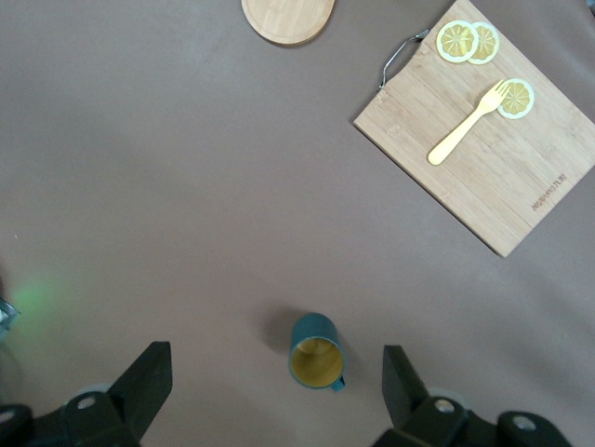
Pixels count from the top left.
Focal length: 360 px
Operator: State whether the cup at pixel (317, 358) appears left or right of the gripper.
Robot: I'm going with right.
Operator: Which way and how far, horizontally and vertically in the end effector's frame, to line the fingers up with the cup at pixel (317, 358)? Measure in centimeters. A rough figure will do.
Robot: The gripper should go 4 cm to the right and 18 cm down.
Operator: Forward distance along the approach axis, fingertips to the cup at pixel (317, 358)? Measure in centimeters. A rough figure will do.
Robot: Estimated 40 cm.
